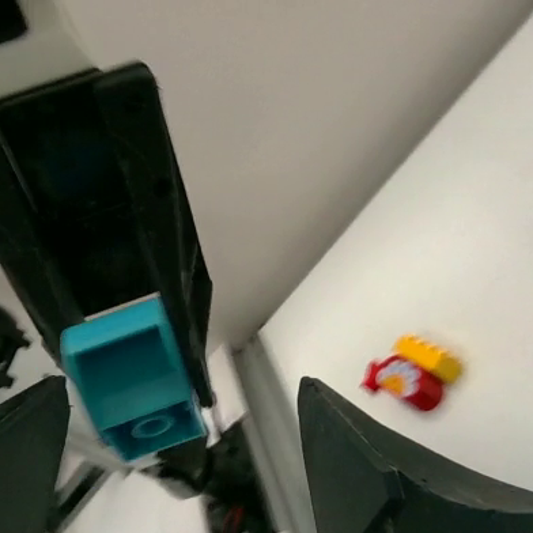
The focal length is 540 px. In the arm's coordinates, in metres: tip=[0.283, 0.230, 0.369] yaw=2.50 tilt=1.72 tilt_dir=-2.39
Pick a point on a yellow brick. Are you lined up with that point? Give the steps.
Yellow brick: at (415, 350)
Where the gripper would land if lowered vertically: right of the picture
Offset right in the picture ≈ -0.045 m
Offset up in the picture ≈ 0.299 m
Picture right, in the arm's axes = (cos(yaw), sin(yaw)) = (cos(2.50), sin(2.50)) = (-0.801, 0.598)
Picture up, in the arm's axes = (-sin(yaw), cos(yaw)) = (-0.598, -0.801)
Move = offset right · picture right + offset up · picture up = -0.045 · (-0.801, 0.598) + 0.299 · (-0.598, -0.801) = (-0.143, -0.266) m
Target = tip + move = (0.283, 0.230) + (-0.143, -0.266) = (0.140, -0.036) m
Distance to move = √((-0.143)² + (-0.266)²) = 0.302 m
Lined up (within 0.02 m)? 0.302 ≥ 0.02, so no
